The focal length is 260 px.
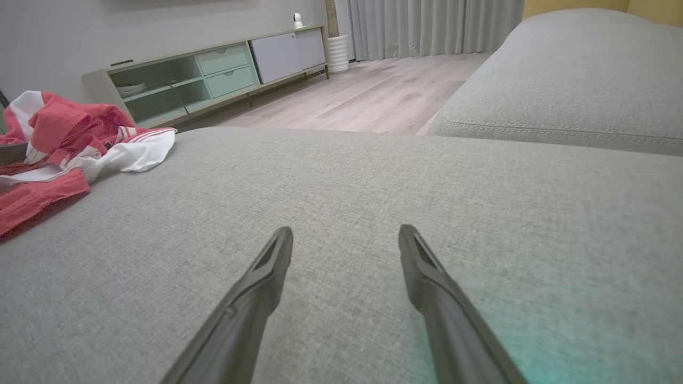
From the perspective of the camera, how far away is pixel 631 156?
0.542ft

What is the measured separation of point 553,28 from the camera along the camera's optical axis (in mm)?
850

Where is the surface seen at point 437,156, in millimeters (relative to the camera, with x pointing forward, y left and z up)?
(200, -72, 44)

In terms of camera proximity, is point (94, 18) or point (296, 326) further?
point (94, 18)

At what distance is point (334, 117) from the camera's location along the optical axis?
1.65 meters

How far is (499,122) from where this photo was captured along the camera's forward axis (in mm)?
358

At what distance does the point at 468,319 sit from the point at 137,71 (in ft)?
6.93

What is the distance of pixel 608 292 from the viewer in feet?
0.28

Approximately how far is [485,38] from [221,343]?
12.021 feet

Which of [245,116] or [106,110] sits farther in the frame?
[245,116]

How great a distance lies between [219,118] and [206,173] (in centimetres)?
220.7

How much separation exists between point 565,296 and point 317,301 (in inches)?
3.47

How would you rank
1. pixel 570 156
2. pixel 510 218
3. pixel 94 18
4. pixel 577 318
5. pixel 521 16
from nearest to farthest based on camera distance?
1. pixel 577 318
2. pixel 510 218
3. pixel 570 156
4. pixel 94 18
5. pixel 521 16

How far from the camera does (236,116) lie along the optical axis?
207.3 cm

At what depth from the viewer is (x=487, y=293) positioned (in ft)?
0.31

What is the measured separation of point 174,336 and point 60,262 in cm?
13.6

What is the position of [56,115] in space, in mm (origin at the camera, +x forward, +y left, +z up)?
(273, 315, 108)

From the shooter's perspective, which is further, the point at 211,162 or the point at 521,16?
the point at 521,16

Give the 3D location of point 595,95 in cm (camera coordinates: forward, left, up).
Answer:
(32.8, -33.0, 15.5)

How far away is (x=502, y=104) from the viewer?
37.2 centimetres

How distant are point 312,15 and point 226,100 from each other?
1608mm

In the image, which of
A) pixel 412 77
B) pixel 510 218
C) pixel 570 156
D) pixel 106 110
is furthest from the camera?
pixel 412 77

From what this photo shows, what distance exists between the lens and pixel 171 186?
229 mm
